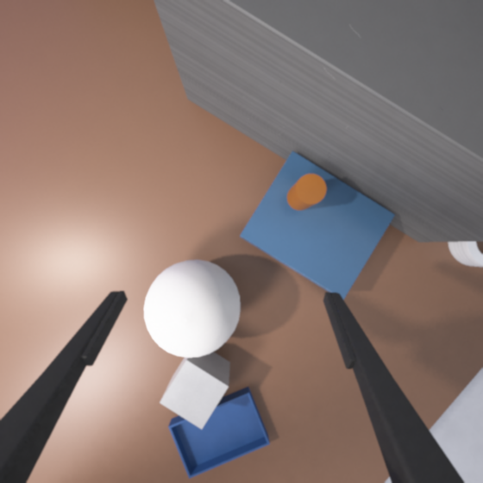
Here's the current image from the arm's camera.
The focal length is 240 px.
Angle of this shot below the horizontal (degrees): 89
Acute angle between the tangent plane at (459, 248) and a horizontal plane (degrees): 90
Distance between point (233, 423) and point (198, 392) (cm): 6.7
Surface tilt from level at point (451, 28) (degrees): 0
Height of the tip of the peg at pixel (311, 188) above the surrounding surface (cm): 2.9
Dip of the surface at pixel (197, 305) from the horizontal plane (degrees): 21
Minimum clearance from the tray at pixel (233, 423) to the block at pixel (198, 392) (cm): 0.5
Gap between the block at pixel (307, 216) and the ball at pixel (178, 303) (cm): 3.0
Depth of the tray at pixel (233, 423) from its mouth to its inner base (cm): 0.8
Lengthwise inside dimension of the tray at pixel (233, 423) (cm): 7.3
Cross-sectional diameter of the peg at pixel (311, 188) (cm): 2.1
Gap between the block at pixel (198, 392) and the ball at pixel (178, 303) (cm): 0.5
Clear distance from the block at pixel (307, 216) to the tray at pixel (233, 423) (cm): 11.3
